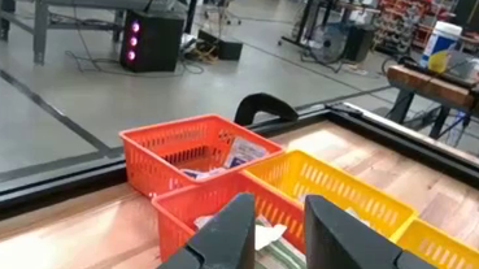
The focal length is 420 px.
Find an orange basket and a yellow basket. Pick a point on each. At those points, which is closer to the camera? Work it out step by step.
Orange basket: pixel (169, 146), depth ~ 48.5 cm
Yellow basket: pixel (469, 265), depth ~ 38.1 cm
Depths: 38.1 < 48.5
Answer: yellow basket
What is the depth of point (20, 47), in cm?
296.6
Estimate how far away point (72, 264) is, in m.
0.327
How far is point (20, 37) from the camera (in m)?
3.173
